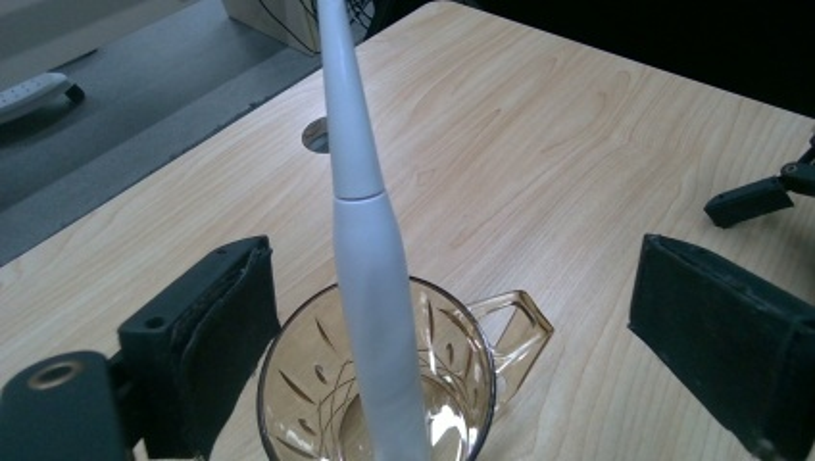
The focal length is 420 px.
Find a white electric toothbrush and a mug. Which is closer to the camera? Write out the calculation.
White electric toothbrush: at (370, 250), depth ≈ 12.6 cm
Mug: at (316, 408), depth ≈ 17.7 cm
Depths: 12.6 < 17.7
Answer: white electric toothbrush
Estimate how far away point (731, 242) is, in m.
0.27
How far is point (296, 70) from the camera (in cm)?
144.1
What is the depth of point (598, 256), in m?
0.27
